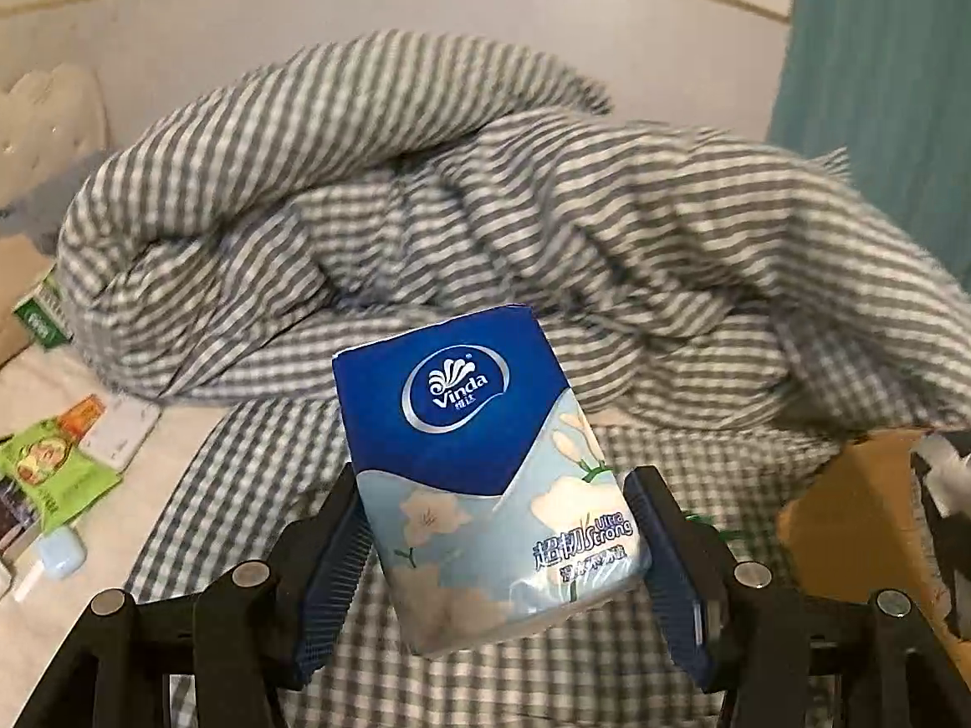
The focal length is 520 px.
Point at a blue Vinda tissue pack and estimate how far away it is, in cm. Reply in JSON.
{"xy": [503, 524], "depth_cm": 9.2}
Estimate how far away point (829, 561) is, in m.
0.324
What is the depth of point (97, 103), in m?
1.072
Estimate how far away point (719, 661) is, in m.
0.061
